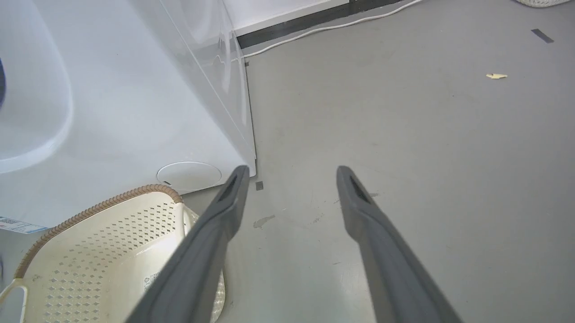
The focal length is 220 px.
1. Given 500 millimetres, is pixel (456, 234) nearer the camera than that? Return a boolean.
True
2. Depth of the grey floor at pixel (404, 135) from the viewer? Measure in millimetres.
About 477 millimetres from the camera.
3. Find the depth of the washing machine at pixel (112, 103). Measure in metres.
0.254 metres.
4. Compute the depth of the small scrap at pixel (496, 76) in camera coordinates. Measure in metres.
Around 0.499 metres.
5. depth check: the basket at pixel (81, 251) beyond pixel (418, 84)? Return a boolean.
False
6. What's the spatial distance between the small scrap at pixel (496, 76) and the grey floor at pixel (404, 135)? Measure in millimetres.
Looks like 284 millimetres.
